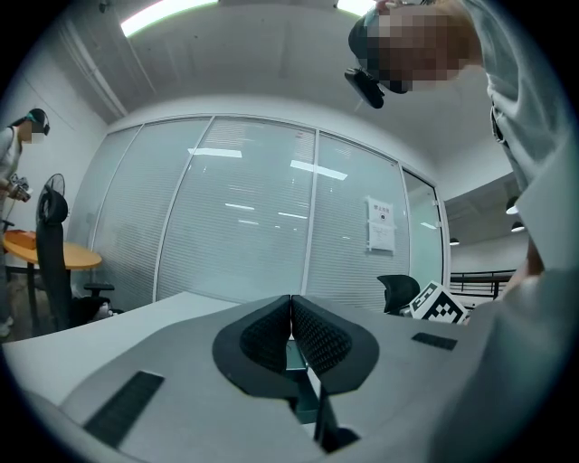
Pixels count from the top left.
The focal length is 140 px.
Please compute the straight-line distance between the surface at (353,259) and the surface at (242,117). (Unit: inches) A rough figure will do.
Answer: 73 inches
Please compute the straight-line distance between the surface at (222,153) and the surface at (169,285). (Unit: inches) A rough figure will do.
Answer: 49 inches
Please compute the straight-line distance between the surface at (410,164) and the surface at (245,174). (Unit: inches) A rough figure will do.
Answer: 89 inches
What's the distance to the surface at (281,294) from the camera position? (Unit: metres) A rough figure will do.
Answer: 0.95 metres
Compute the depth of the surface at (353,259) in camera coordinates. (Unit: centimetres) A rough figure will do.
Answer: 109 centimetres
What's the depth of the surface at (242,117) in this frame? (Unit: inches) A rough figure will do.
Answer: 48 inches
